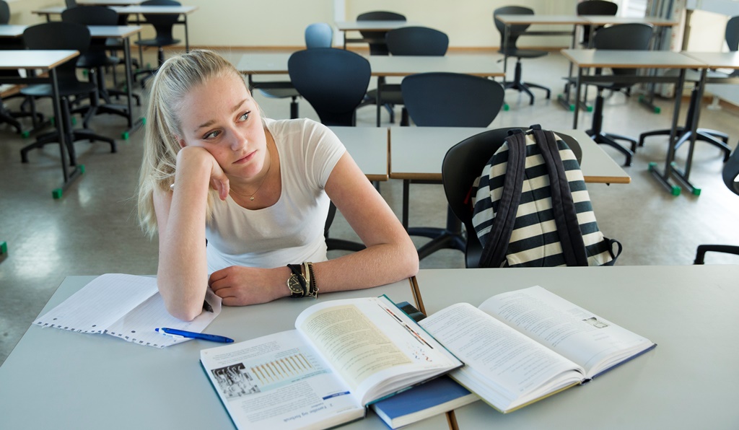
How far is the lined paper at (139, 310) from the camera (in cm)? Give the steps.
Edge pixels: (33, 324), (221, 304)
True span ~ 38.8 cm
Span in the image = sqrt((221 - 33)**2 + (324 - 304)**2) = 189 px
Focal length ~ 620 px
Depth = focal length * true span / span in the image = 620 * 38.8 / 189 = 127.3 cm
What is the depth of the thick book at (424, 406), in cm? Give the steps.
Edge pixels: (379, 417), (464, 387)
True span ~ 14.2 cm
Span in the image = sqrt((464 - 379)**2 + (417 - 387)**2) = 90 px
Depth = focal length * true span / span in the image = 620 * 14.2 / 90 = 97.8 cm
